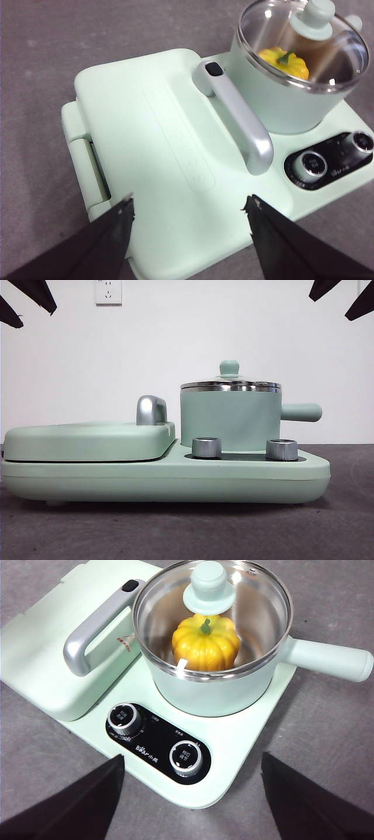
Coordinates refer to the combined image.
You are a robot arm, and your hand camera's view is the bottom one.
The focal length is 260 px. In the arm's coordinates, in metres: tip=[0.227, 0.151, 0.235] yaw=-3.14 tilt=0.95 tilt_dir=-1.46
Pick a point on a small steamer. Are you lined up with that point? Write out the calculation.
Small steamer: pixel (222, 694)
Where the gripper would land if lowered vertically: (217, 826)
Offset right in the image ~ 0.015 m
Offset up in the image ~ 0.100 m
Image right, in the arm's axes = (cos(yaw), sin(yaw)) = (cos(-3.14), sin(-3.14)) = (-1.000, -0.002)
Image up, in the arm's axes = (-sin(yaw), cos(yaw)) = (0.002, -1.000)
Move = offset right * image right + offset up * image up = 0.015 * (-1.000, -0.002) + 0.100 * (0.002, -1.000) = (-0.015, -0.100) m
New position = tip + move = (0.227, 0.151) + (-0.015, -0.100) = (0.212, 0.051) m
Distance to move = sqrt((-0.015)**2 + (-0.100)**2) = 0.101 m
Lined up (within 0.02 m)? 0.101 >= 0.02, so no
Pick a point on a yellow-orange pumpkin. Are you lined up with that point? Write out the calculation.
Yellow-orange pumpkin: pixel (206, 645)
Where the gripper would land if lowered vertically: (217, 826)
Offset right in the image ~ 0.000 m
Offset up in the image ~ 0.168 m
Image right, in the arm's axes = (cos(yaw), sin(yaw)) = (cos(-3.14), sin(-3.14)) = (-1.000, -0.002)
Image up, in the arm's axes = (-sin(yaw), cos(yaw)) = (0.002, -1.000)
Move = offset right * image right + offset up * image up = 0.000 * (-1.000, -0.002) + 0.168 * (0.002, -1.000) = (0.000, -0.168) m
New position = tip + move = (0.227, 0.151) + (0.000, -0.168) = (0.227, -0.017) m
Distance to move = sqrt(0.000**2 + (-0.168)**2) = 0.168 m
Lined up (within 0.02 m)? 0.168 >= 0.02, so no
